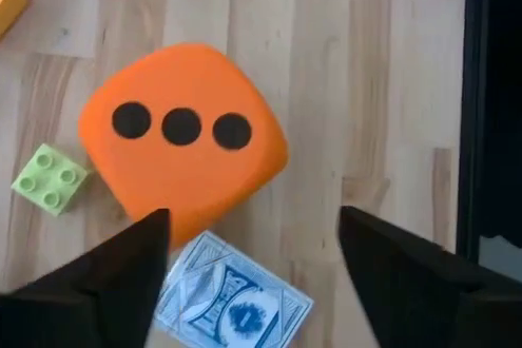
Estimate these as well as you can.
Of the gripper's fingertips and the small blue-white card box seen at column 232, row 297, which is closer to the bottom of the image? The small blue-white card box seen at column 232, row 297.
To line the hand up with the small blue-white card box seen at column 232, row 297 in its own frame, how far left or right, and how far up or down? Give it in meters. Left: 0.005 meters, down: 0.103 meters.
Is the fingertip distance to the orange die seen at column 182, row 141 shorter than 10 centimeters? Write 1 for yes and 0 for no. 1
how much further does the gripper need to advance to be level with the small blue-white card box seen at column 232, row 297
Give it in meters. Approx. 0.082 meters.
